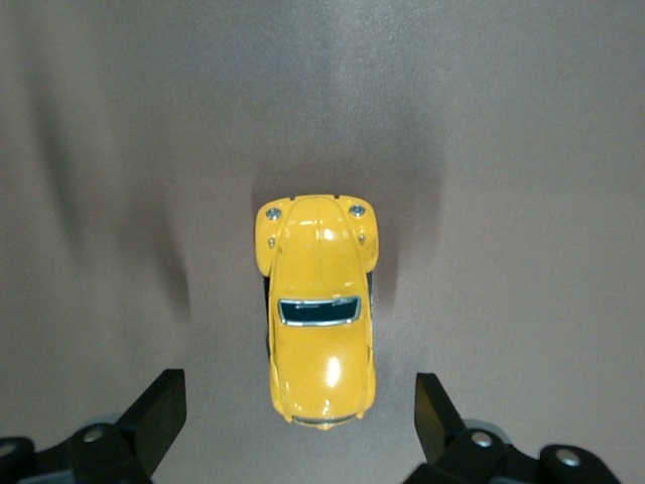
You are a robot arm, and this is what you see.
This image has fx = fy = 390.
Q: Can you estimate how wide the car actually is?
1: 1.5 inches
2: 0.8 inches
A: 1
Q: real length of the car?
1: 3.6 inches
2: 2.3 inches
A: 1
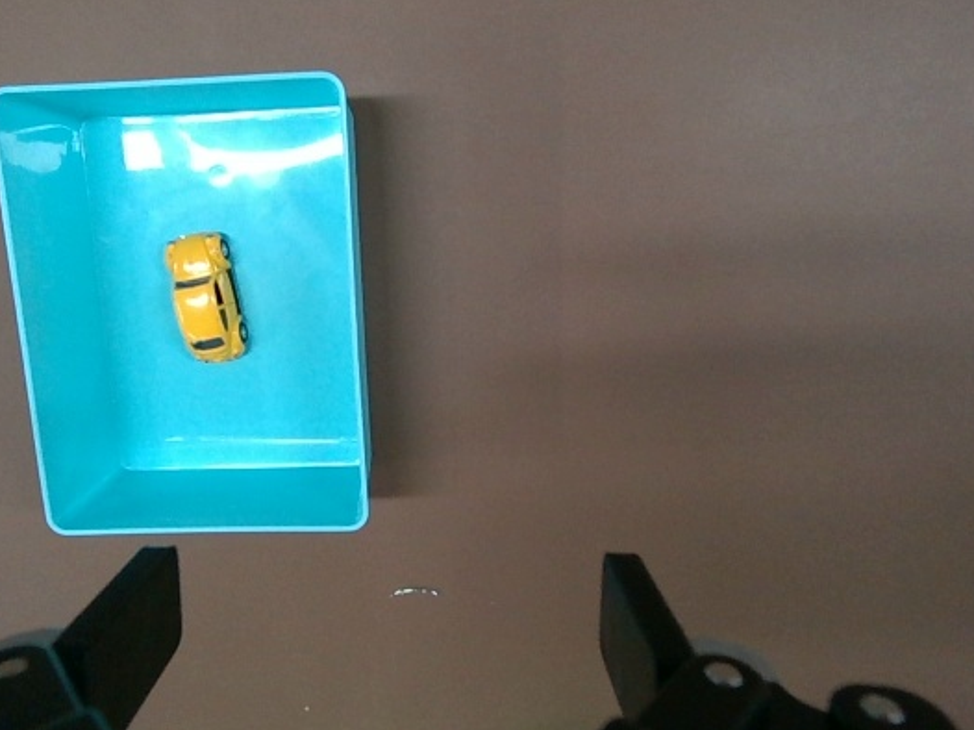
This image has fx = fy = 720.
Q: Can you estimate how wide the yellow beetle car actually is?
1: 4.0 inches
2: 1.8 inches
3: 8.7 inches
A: 2
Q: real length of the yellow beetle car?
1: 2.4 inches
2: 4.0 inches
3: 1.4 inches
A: 2
